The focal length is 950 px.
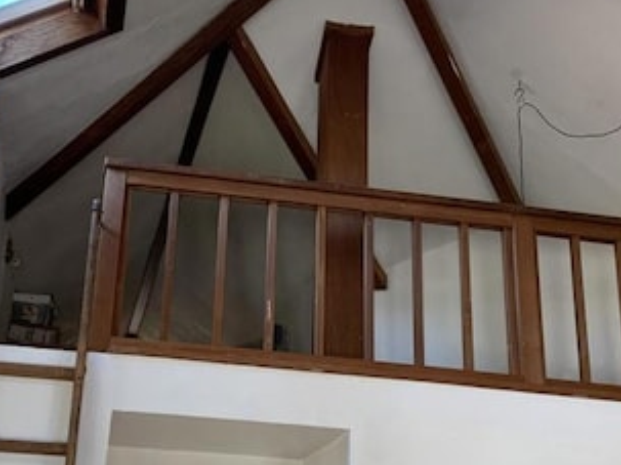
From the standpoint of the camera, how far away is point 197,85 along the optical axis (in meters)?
5.75

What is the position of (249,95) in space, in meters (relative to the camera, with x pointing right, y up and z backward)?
(-0.38, 0.83, -5.80)

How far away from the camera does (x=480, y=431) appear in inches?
155

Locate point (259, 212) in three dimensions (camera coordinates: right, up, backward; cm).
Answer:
(-35, 14, -647)

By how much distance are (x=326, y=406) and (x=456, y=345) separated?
1.95 meters

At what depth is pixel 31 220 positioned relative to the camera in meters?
6.01

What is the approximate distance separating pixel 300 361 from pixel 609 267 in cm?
238

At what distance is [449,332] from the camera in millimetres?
5687

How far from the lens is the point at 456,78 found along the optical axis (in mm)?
5624

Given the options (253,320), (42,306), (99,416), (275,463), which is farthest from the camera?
(253,320)

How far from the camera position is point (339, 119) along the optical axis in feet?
17.1

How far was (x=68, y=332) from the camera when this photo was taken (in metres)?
7.16

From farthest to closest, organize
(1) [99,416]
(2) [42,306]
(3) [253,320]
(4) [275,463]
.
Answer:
(3) [253,320] > (2) [42,306] > (4) [275,463] > (1) [99,416]

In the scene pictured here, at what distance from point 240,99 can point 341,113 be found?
2.95 feet

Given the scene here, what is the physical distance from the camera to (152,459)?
14.4 feet

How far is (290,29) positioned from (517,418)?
2.55 metres

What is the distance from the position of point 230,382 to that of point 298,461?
932 millimetres

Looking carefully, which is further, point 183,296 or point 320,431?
point 183,296

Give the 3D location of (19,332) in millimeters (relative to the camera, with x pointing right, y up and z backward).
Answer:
(-1623, -559, -5199)

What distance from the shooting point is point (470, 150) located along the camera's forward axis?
590 cm

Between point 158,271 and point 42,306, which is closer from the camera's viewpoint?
point 42,306

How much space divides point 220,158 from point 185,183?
8.13 feet

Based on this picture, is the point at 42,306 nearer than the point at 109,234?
No
